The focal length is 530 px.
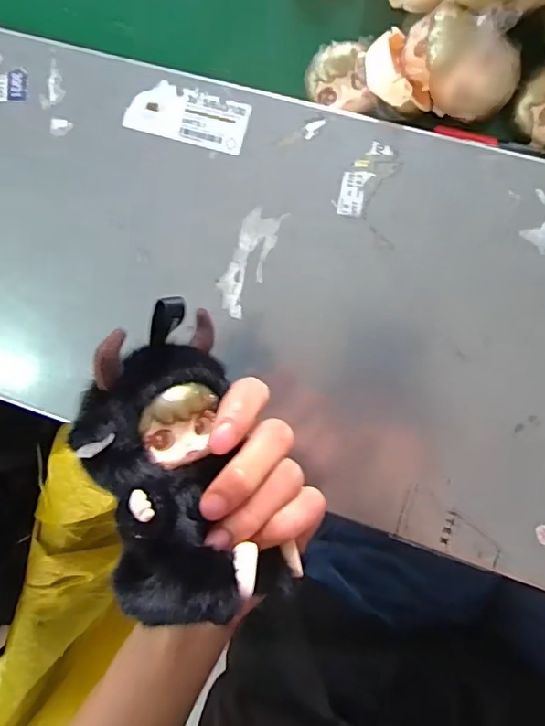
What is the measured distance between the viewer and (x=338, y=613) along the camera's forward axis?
1.361 feet

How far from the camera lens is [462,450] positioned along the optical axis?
1.061 ft

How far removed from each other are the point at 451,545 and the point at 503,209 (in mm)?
203

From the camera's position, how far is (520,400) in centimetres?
31.5

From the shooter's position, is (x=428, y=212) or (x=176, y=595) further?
(x=428, y=212)

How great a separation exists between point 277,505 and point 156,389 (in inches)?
3.12

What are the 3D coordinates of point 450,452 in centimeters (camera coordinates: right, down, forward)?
(10.8, 5.4, 32.4)

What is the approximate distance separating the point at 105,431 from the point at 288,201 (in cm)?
18.3

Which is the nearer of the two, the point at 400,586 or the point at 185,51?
the point at 185,51

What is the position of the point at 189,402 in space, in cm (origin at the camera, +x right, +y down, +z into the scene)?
(-4.0, 1.9, 25.4)

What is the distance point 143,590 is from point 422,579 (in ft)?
0.85

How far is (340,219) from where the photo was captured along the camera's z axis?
0.33 metres

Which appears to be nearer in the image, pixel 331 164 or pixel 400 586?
pixel 331 164

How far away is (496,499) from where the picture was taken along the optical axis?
0.32 meters

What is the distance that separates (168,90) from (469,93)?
0.604ft

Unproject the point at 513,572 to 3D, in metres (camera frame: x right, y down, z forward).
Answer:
(0.145, 0.126, 0.320)

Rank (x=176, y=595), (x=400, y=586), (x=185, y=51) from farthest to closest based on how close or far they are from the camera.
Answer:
(x=400, y=586) > (x=185, y=51) > (x=176, y=595)

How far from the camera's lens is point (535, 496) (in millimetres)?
318

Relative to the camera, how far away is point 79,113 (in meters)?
0.35

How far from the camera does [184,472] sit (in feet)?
0.83

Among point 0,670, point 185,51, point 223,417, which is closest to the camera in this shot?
point 223,417

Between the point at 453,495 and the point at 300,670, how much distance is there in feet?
0.64

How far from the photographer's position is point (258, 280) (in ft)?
1.10
